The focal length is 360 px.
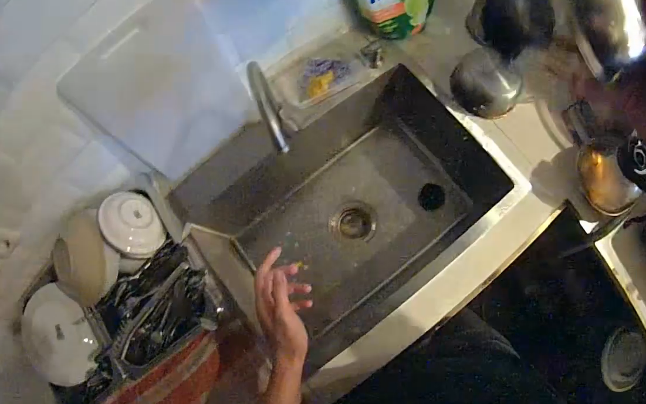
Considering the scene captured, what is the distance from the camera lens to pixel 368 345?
23.46 inches

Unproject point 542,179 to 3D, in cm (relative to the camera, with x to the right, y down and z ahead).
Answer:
(42.9, -4.6, 61.7)

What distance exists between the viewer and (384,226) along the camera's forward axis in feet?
2.794

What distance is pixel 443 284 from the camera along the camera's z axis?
60.2cm

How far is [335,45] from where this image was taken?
678 mm

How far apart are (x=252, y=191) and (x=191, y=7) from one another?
0.424 metres

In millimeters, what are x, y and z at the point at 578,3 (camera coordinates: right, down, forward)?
(186, -153, 190)

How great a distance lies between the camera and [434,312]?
0.599m

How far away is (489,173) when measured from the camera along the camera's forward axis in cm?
83.1

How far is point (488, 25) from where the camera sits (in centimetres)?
31.5

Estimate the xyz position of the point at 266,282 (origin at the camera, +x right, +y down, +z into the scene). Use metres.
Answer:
(-0.084, 0.116, 0.515)

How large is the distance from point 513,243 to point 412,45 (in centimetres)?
46.5

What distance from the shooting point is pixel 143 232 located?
610 mm

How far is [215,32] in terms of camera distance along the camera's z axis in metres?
0.540
